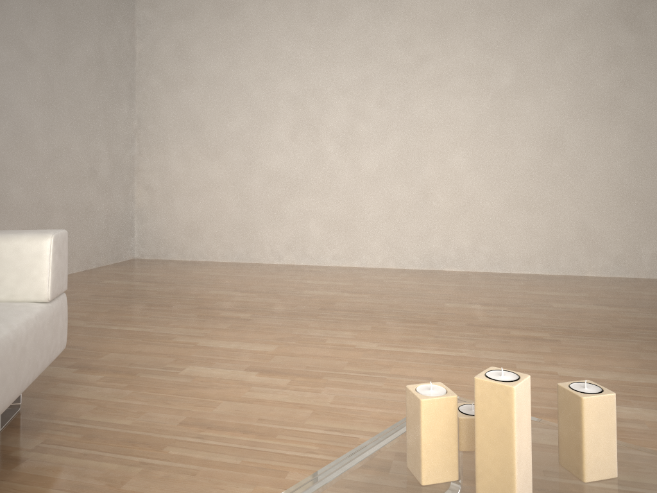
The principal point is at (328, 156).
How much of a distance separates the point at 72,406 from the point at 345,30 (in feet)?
11.6

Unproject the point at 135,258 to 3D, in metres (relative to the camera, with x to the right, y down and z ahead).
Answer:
(-1.76, 0.93, 5.14)

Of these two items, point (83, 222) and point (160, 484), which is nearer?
point (160, 484)

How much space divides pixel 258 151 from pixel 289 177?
355 millimetres

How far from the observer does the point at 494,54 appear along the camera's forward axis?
4361 millimetres

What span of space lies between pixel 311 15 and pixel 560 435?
419 centimetres

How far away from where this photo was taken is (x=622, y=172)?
4.10 meters

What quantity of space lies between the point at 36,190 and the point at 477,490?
3923 millimetres

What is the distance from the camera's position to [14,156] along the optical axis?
3.84m

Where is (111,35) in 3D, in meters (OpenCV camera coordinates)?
(-1.88, -1.05, 4.86)

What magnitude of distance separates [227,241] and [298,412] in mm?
3227

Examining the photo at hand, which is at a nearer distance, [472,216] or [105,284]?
[105,284]

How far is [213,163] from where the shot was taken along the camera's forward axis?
497 cm

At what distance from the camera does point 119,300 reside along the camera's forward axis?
3.41 metres

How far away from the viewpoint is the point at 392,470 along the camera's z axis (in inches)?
37.3

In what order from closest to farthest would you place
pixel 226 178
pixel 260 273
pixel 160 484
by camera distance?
1. pixel 160 484
2. pixel 260 273
3. pixel 226 178

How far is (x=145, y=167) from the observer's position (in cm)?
514

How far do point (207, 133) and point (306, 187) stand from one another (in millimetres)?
1038

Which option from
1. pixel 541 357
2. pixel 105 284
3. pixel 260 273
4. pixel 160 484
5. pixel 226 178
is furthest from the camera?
pixel 226 178

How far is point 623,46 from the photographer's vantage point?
4.12 meters

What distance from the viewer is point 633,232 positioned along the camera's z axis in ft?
13.3

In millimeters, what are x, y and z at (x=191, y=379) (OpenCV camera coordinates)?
(-504, 821, 2068)

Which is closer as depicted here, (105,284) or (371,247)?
(105,284)
